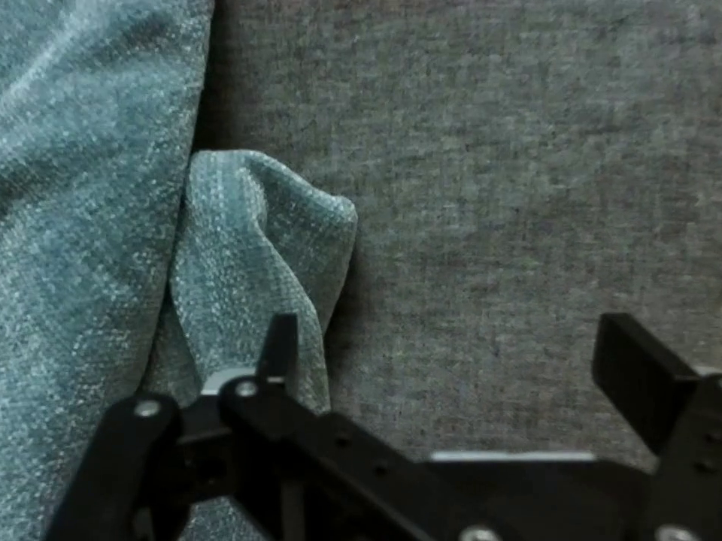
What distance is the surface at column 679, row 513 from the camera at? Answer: about 74 mm
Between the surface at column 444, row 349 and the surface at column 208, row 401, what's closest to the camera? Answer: the surface at column 208, row 401
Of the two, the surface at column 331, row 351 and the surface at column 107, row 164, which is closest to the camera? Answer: the surface at column 107, row 164
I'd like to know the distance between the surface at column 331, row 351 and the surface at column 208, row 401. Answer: about 137 mm
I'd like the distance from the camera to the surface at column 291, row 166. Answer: about 262 mm
